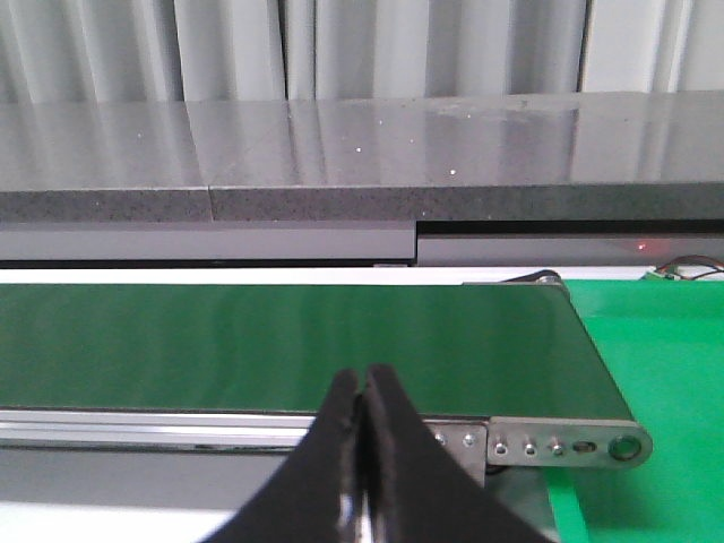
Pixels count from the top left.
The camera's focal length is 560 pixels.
What depth does the camera see the bright green mat seen at (663, 373) at?
434 millimeters
Quick one: depth of the spot at pixel (136, 455)?
378 millimeters
